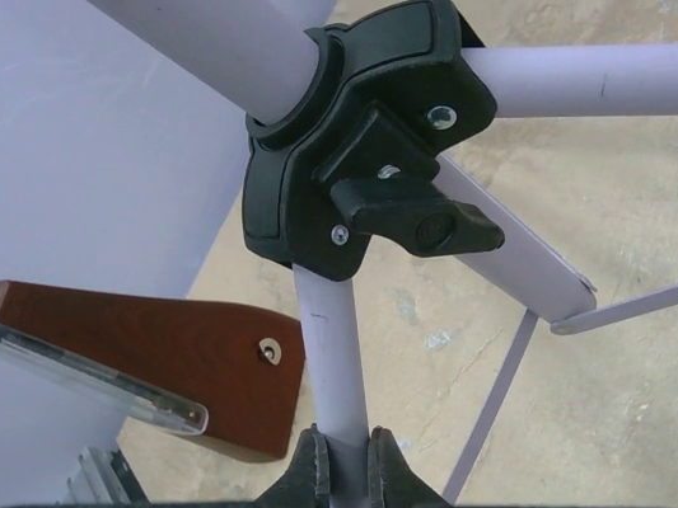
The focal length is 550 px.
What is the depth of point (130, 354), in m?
0.331
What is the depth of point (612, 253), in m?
0.281
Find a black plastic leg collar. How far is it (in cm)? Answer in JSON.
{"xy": [341, 170], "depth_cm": 11.2}
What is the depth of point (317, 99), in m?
0.108
